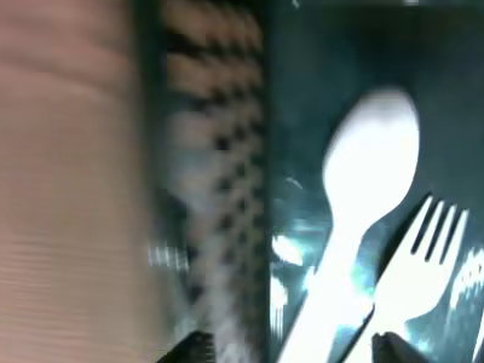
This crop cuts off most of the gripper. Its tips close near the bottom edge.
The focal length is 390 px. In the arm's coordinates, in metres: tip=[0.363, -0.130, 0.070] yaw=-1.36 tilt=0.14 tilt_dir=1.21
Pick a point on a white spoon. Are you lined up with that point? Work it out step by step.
White spoon: pixel (362, 202)
Where the gripper would land: (307, 221)
Offset right in the image ≈ 0.023 m
Offset up in the image ≈ 0.010 m
Image right, in the arm's axes = (cos(yaw), sin(yaw)) = (cos(-1.36), sin(-1.36)) = (0.209, -0.978)
Image up, in the arm's axes = (-sin(yaw), cos(yaw)) = (0.978, 0.209)
Move = offset right × image right + offset up × image up = 0.023 × (0.209, -0.978) + 0.010 × (0.978, 0.209) = (0.015, -0.020) m
New position = tip + move = (0.363, -0.130) + (0.015, -0.020) = (0.378, -0.150) m
Length of the move = √(0.015² + (-0.020)²) = 0.025 m
Lined up (within 0.02 m)? 0.025 ≥ 0.02, so no
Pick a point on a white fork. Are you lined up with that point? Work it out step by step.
White fork: pixel (418, 268)
Where the gripper would land: (307, 221)
Offset right in the image ≈ 0.050 m
Offset up in the image ≈ -0.019 m
Image right, in the arm's axes = (cos(yaw), sin(yaw)) = (cos(-1.36), sin(-1.36)) = (0.209, -0.978)
Image up, in the arm's axes = (-sin(yaw), cos(yaw)) = (0.978, 0.209)
Move = offset right × image right + offset up × image up = 0.050 × (0.209, -0.978) + (-0.019) × (0.978, 0.209) = (-0.008, -0.053) m
New position = tip + move = (0.363, -0.130) + (-0.008, -0.053) = (0.355, -0.183) m
Length of the move = √((-0.008)² + (-0.053)²) = 0.054 m
Lined up (within 0.02 m)? 0.054 ≥ 0.02, so no
